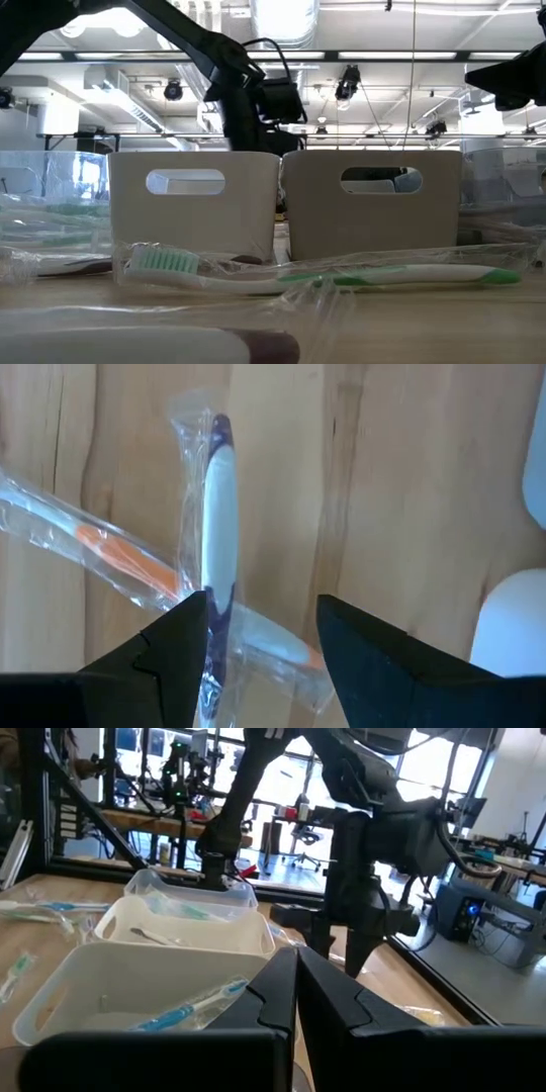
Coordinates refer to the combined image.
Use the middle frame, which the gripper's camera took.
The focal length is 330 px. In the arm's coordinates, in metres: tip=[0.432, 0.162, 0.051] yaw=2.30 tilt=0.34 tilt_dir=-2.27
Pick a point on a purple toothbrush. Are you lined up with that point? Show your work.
Purple toothbrush: at (218, 526)
Spot straight below the gripper: (260, 592)
Offset right in the image ≈ -0.016 m
Offset up in the image ≈ 0.027 m
Image right, in the arm's axes = (cos(yaw), sin(yaw)) = (cos(2.30), sin(2.30)) = (-0.666, 0.746)
Image up, in the arm's axes = (-sin(yaw), cos(yaw)) = (-0.746, -0.666)
Move = offset right × image right + offset up × image up = -0.016 × (-0.666, 0.746) + 0.027 × (-0.746, -0.666) = (-0.009, -0.030) m
Goal = tip + move = (0.432, 0.162) + (-0.009, -0.030) = (0.423, 0.132) m
Length of the move = √((-0.009)² + (-0.030)²) = 0.031 m
Lined up (within 0.02 m)? 0.031 ≥ 0.02, so no
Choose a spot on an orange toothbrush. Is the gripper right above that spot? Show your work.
Orange toothbrush: at (109, 556)
Spot straight below the gripper: (260, 592)
Offset right in the image ≈ -0.062 m
Offset up in the image ≈ 0.016 m
Image right, in the arm's axes = (cos(yaw), sin(yaw)) = (cos(2.30), sin(2.30)) = (-0.666, 0.746)
Image up, in the arm's axes = (-sin(yaw), cos(yaw)) = (-0.746, -0.666)
Move = offset right × image right + offset up × image up = -0.062 × (-0.666, 0.746) + 0.016 × (-0.746, -0.666) = (0.029, -0.057) m
Goal = tip + move = (0.432, 0.162) + (0.029, -0.057) = (0.461, 0.105) m
Length of the move = √(0.029² + (-0.057)²) = 0.064 m
Lined up (within 0.02 m)? 0.064 ≥ 0.02, so no
